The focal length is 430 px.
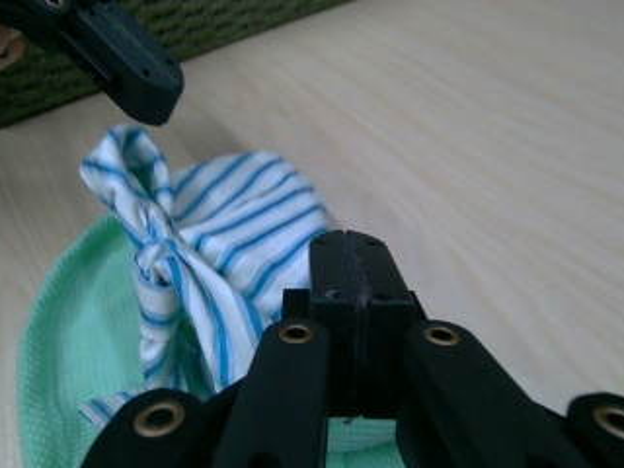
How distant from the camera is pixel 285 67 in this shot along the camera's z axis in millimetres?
329

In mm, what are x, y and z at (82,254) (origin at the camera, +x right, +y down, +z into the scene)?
(-113, 10, 205)

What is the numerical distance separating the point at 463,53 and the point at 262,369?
1.098ft

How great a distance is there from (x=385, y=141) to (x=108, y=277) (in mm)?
176

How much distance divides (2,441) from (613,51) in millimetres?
438

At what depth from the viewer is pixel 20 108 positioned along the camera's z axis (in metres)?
0.29

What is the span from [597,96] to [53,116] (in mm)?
380

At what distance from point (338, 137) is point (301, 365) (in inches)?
8.80

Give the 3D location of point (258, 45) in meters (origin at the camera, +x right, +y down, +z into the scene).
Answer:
(-0.046, -0.159, 0.355)

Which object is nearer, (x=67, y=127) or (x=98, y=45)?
(x=98, y=45)

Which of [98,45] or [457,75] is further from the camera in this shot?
[457,75]

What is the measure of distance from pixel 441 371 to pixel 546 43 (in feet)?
1.18

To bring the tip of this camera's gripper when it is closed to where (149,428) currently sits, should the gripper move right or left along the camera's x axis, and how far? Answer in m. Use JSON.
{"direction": "left", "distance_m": 0.027}

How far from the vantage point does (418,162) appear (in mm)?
251

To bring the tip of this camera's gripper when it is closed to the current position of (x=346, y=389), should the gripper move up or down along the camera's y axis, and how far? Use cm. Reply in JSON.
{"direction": "down", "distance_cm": 2.1}

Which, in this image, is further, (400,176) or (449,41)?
(449,41)

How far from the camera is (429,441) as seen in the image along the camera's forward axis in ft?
0.20

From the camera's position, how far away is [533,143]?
0.844 ft

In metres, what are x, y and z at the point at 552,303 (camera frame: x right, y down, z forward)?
(0.106, 0.031, 0.189)

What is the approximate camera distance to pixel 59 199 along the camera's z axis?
0.25 metres

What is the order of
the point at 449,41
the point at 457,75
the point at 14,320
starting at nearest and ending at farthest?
the point at 14,320 → the point at 457,75 → the point at 449,41

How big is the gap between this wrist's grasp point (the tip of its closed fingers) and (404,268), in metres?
0.10

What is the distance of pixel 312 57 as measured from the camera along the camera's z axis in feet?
1.10

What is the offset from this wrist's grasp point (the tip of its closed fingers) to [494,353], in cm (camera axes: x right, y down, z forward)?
(6.9, 4.3, 6.3)

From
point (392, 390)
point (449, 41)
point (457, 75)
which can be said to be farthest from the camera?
point (449, 41)

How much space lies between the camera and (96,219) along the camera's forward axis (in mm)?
234

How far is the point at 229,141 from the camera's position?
0.897ft
